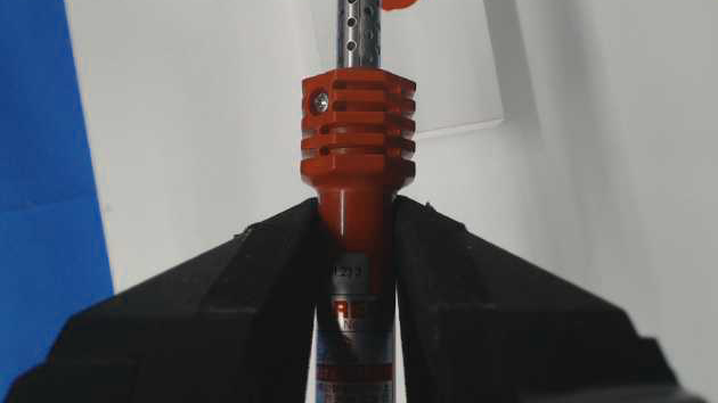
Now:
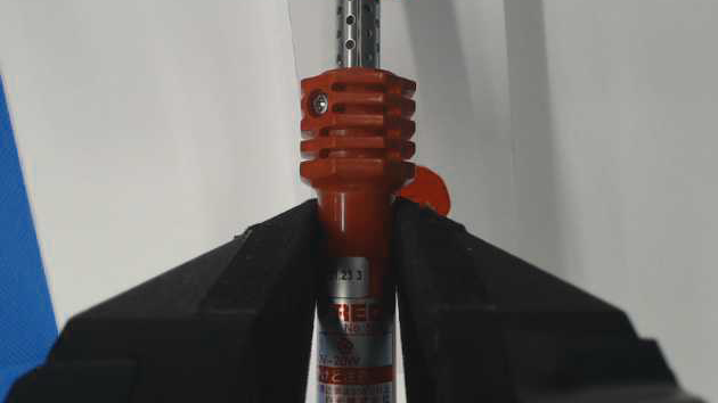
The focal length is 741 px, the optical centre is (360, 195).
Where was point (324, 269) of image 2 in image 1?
moved
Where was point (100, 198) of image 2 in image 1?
[122, 44]
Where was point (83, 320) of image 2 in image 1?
on the gripper
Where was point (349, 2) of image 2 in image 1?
moved
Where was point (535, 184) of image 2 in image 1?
[488, 4]
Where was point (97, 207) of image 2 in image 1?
[119, 52]
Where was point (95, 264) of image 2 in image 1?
[115, 102]
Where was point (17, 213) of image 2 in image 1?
[51, 65]
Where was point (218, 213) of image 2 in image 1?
[221, 49]
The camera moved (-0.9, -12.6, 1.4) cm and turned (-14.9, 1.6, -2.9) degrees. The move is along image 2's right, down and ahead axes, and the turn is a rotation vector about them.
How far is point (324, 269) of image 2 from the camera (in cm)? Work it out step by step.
Same point in image 1: it moved, so can't triangulate
Estimated depth ≈ 15.0 cm
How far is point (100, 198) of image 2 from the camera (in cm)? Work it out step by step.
Same point in image 1: (122, 44)
Lens distortion: small
Corrected for the turn = (122, 44) rotated by (14.9, -1.6, 2.9) degrees = (89, -190)
Disparity in y = -190 - 198 = -388 px
Pixels from centre = -190 - 195 = -385 px
Depth = (focal length × move down - pixels from centre × move ahead) / disparity = (741 × (-12.6) - (-385) × 1.4) / (-388) = (-9336.6 - (-539)) / (-388) = -8797.6 / (-388) = 22.7 cm
